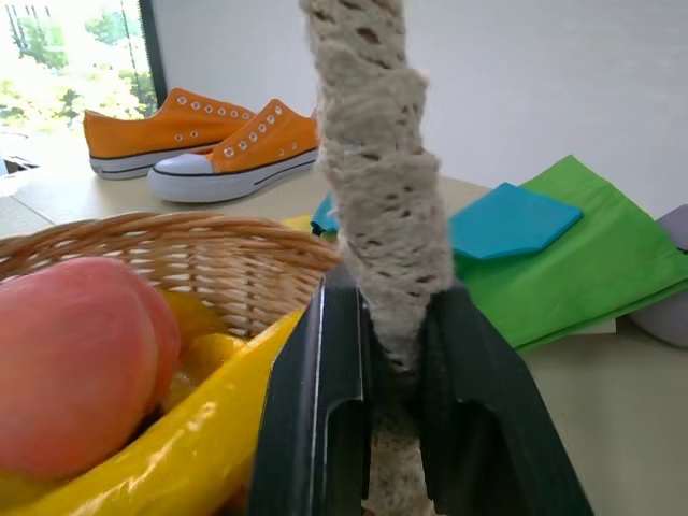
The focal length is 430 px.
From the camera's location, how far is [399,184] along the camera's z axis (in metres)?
0.062

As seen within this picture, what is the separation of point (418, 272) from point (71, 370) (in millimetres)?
116

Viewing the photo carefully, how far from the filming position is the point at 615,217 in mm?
265

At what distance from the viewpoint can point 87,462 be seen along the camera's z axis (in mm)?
127

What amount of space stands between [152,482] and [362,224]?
9.9 centimetres

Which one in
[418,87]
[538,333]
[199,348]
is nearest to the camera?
[418,87]

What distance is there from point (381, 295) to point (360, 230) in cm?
1.0

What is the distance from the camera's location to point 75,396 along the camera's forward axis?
125 millimetres

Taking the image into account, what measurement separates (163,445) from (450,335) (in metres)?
0.098

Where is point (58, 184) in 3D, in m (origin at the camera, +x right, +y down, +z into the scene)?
(-0.359, -0.093, 0.539)

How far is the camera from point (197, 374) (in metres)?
0.169

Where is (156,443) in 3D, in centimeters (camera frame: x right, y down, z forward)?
(-5.2, 5.4, 12.1)

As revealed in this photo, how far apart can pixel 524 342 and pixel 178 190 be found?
13.66 inches

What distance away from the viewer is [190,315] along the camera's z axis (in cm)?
21.7

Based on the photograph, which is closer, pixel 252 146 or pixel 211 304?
pixel 211 304

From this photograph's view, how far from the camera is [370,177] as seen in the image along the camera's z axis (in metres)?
0.062

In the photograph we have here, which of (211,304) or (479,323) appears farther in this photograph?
(211,304)

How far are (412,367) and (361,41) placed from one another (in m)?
0.049

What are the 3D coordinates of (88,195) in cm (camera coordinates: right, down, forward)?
(-30.4, -7.5, 51.3)

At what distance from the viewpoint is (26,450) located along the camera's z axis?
119 millimetres

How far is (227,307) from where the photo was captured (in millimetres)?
235

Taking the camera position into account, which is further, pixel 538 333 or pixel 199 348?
pixel 538 333

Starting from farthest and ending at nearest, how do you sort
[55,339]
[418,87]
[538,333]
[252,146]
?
[252,146], [538,333], [55,339], [418,87]
